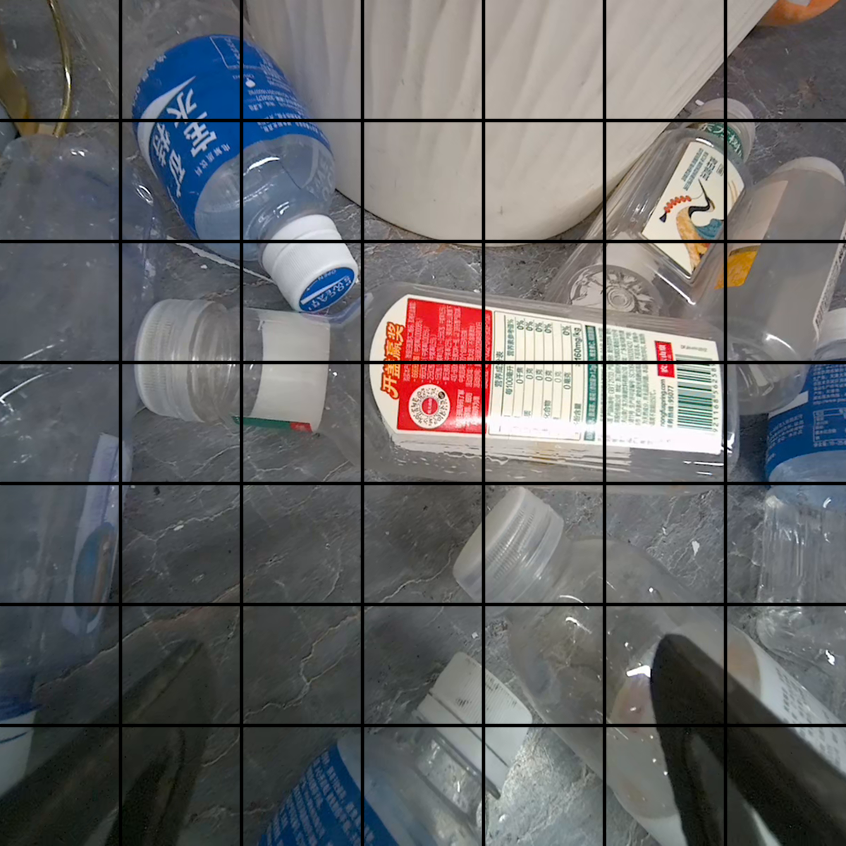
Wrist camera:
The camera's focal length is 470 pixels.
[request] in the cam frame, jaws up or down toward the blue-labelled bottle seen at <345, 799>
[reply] down
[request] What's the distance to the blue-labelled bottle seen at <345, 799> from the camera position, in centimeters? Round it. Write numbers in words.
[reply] twelve centimetres
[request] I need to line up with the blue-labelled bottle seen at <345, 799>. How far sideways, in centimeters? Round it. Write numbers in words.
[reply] left two centimetres
